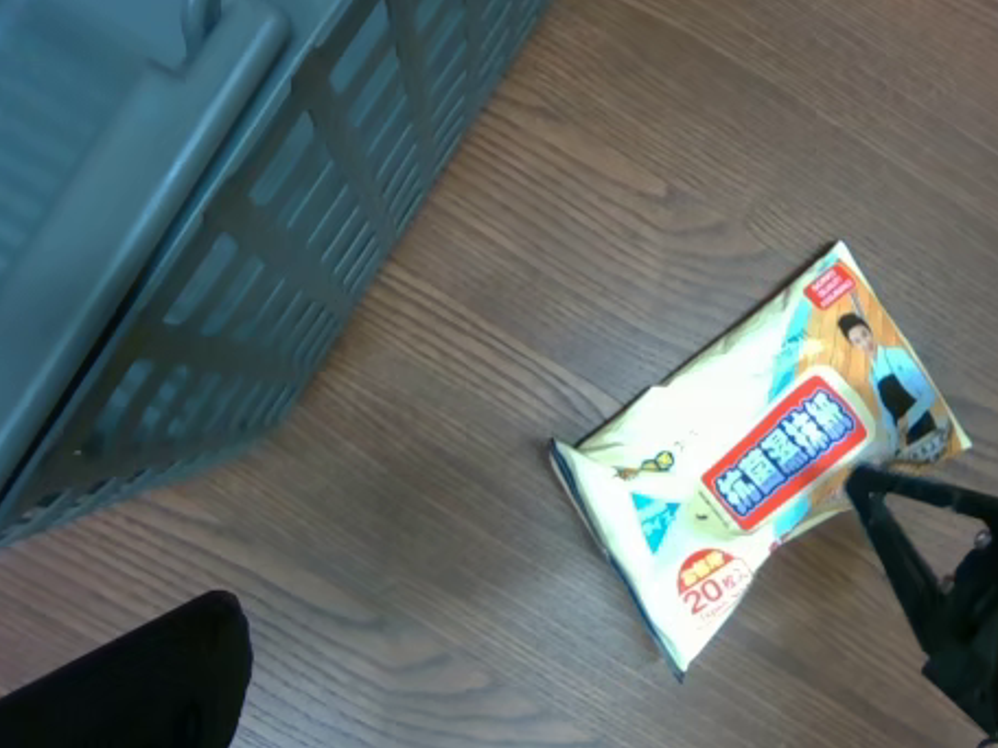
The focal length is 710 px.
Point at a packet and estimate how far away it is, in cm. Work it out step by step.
Position in the image: (710, 471)
Opposite edges: (610, 563), (913, 354)
Apparent span = sqrt((913 - 610)^2 + (563 - 354)^2) = 368 px
Actual span: about 19.9 cm
Depth = focal length * actual span / apparent span = 710 * 19.9 / 368 = 38.4 cm
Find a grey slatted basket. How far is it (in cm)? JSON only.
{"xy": [152, 346], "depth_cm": 16.5}
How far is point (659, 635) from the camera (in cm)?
35.5
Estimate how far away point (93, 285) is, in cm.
12.8
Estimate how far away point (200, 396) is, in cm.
21.7
